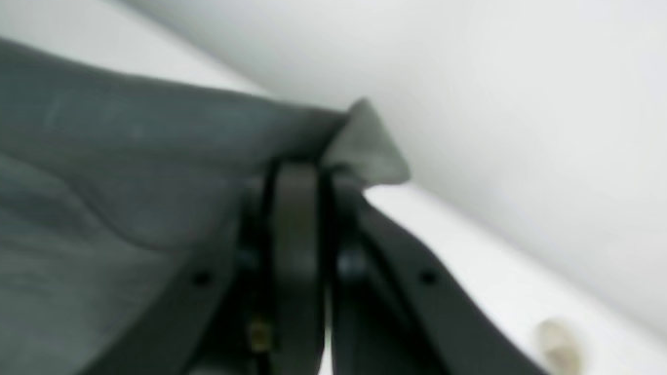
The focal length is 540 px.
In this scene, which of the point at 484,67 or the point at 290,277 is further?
the point at 484,67

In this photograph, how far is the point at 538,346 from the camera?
554 millimetres

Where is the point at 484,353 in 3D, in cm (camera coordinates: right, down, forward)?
(1.9, 2.1, 6.6)

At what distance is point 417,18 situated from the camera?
50.3cm

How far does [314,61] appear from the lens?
57.5 centimetres

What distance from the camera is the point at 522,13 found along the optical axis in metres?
0.463

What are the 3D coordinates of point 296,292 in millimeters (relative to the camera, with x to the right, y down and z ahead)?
(-7, 19, 94)

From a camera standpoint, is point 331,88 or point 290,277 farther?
point 331,88

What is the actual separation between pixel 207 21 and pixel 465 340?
0.579m

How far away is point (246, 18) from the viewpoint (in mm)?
572

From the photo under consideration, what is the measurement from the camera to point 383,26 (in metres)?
0.521

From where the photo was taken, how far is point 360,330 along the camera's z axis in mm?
96

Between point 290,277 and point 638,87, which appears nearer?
point 290,277

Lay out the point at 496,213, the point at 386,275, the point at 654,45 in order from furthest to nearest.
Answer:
the point at 496,213 → the point at 654,45 → the point at 386,275

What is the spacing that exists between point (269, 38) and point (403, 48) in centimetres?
14.5

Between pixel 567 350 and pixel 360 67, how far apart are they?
1.214ft

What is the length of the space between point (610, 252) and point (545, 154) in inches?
5.82

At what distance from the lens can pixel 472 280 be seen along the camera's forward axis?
0.573 metres

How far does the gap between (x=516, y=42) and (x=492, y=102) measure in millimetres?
64

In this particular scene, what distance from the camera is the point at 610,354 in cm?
59.0

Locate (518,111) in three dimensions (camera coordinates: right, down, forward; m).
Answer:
(0.175, -0.071, 0.521)

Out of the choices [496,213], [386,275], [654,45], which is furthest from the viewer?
[496,213]

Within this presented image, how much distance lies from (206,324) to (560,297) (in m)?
0.612
